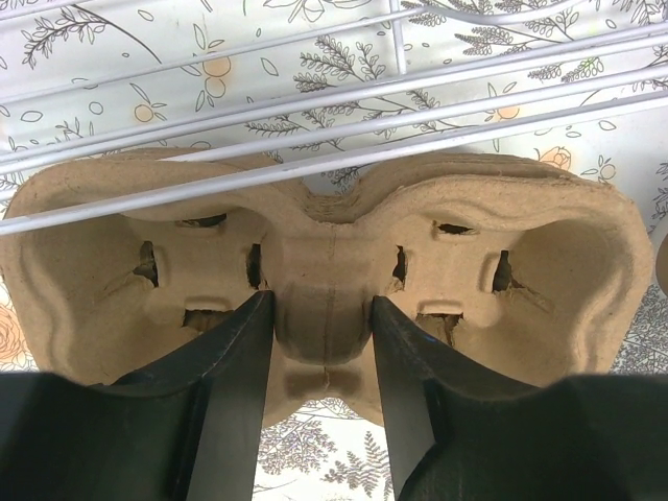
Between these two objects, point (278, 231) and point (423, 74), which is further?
point (423, 74)

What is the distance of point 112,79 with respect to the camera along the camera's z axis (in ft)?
0.617

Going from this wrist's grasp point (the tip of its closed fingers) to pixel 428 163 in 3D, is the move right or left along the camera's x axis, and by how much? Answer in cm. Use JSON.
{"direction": "right", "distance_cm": 3.4}

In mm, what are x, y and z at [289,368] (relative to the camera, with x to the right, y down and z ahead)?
(-13, 42, 151)

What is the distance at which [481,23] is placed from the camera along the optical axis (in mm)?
182

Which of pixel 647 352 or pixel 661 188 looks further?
pixel 647 352

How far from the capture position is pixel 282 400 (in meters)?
0.150

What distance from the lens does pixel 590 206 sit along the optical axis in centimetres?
12.4

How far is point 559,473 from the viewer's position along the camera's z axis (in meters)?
0.036

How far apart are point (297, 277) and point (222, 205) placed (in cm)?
3.3

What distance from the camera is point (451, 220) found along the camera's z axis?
0.461 feet

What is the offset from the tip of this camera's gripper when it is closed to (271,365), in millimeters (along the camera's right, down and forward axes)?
(-19, 23, 3)

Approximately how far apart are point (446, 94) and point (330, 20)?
0.207 feet

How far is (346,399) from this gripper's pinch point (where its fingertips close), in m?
0.037

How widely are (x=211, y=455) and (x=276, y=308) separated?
75mm

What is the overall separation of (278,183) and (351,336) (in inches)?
2.24

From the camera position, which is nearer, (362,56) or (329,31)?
(329,31)

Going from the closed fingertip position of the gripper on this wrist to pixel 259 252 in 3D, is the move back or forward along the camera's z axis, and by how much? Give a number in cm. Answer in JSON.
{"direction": "forward", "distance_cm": 2.4}

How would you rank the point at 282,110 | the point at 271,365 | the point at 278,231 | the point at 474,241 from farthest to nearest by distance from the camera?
the point at 282,110 > the point at 474,241 > the point at 271,365 > the point at 278,231

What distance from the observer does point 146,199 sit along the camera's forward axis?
0.382 feet

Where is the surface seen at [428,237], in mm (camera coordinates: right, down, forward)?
(43, -7, 171)

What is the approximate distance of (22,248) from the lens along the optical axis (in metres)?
0.128

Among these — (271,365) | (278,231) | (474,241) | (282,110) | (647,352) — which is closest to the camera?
(278,231)

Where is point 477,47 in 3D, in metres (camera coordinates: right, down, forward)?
(0.069, -0.094, 0.185)

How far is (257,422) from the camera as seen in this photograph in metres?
0.113

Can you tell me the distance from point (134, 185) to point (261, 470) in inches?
9.06

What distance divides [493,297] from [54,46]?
0.228m
